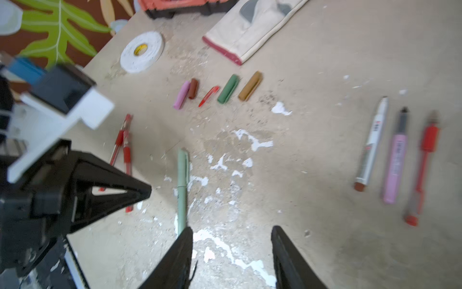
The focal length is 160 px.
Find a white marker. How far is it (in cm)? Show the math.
Position in the image: (372, 142)
Endpoints: (358, 191), (385, 96)
Size in pixels = sqrt((385 - 358)^2 + (191 - 96)^2) = 99 px
Real size: about 13.0 cm
Depth = focal length * real size / size in pixels = 160 * 13.0 / 99 = 21.0 cm
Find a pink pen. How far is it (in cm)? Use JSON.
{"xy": [396, 159], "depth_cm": 18.9}
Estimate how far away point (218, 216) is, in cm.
22.9
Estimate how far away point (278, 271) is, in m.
0.08
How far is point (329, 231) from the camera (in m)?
0.19
